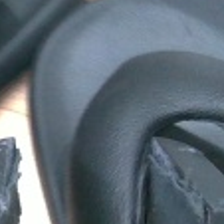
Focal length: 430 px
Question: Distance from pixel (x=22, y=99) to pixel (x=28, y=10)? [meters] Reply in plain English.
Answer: The distance of pixel (x=28, y=10) from pixel (x=22, y=99) is about 0.039 meters.

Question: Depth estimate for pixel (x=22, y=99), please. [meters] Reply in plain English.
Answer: The estimated depth of pixel (x=22, y=99) from the camera is 0.190 meters.

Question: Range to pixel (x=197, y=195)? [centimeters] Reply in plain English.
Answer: Pixel (x=197, y=195) lies at roughly 8.0 centimeters from the camera.

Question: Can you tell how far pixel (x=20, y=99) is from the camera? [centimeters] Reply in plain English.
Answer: The camera is separated from pixel (x=20, y=99) by 19.0 centimeters.

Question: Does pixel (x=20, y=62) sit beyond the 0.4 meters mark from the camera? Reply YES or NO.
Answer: NO.

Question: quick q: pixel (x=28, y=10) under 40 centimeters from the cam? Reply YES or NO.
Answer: YES.

